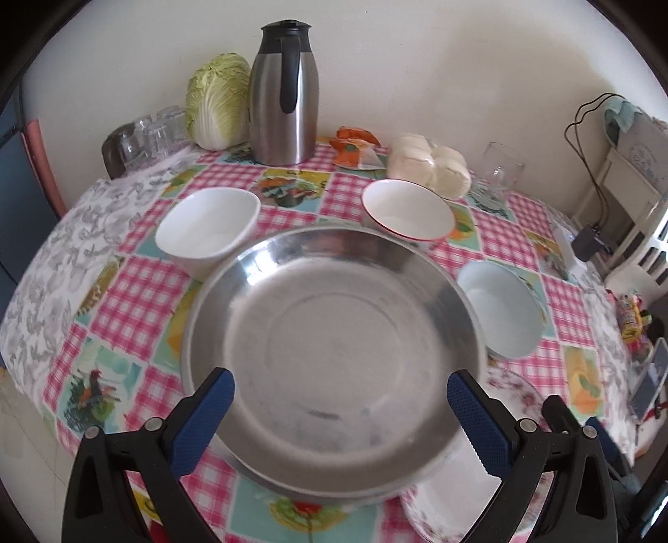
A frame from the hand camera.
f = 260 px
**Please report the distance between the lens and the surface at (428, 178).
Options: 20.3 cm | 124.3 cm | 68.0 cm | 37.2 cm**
37.2 cm

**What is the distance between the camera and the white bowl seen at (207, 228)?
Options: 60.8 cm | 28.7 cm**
28.7 cm

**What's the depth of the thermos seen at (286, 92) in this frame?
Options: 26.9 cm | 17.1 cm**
26.9 cm

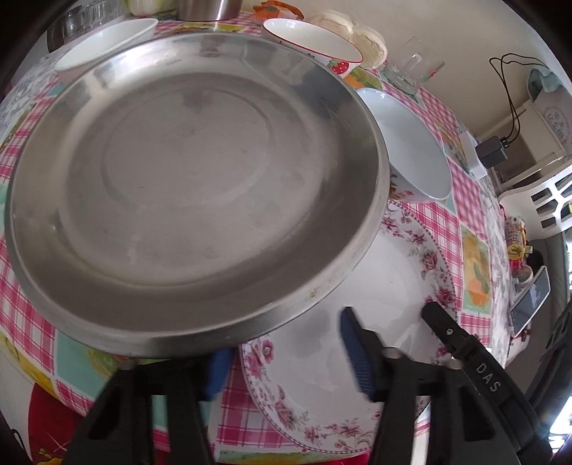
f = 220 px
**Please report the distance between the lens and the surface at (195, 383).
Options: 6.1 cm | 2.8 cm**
6.1 cm

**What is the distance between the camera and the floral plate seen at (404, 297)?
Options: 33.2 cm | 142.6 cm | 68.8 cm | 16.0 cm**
16.0 cm

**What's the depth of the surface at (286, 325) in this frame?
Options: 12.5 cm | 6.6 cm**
12.5 cm

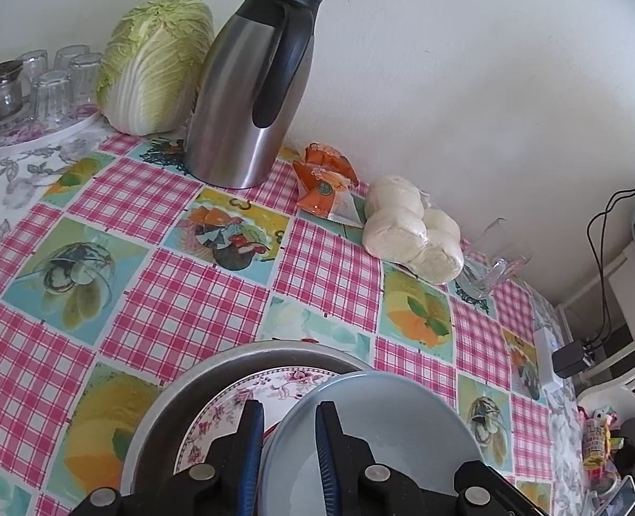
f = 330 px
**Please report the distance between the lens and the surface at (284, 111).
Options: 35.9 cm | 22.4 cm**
35.9 cm

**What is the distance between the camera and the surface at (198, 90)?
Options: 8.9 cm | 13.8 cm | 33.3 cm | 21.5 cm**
33.3 cm

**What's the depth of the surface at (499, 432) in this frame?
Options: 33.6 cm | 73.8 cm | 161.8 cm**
33.6 cm

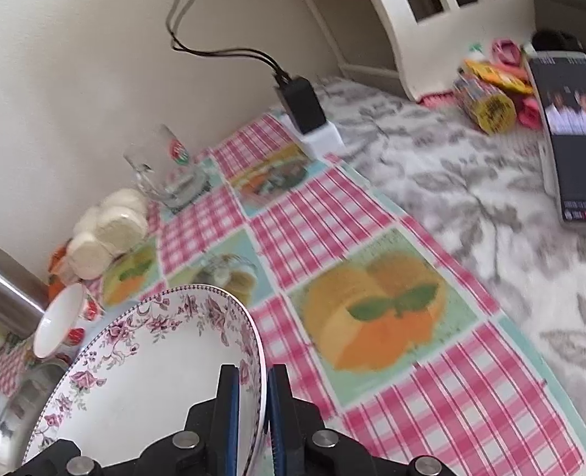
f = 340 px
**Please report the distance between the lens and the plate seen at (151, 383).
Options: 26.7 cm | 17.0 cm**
17.0 cm

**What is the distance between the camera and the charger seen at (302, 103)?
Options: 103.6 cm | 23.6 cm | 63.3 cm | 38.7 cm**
38.7 cm

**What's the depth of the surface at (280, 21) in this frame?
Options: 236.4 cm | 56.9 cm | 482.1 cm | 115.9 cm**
56.9 cm

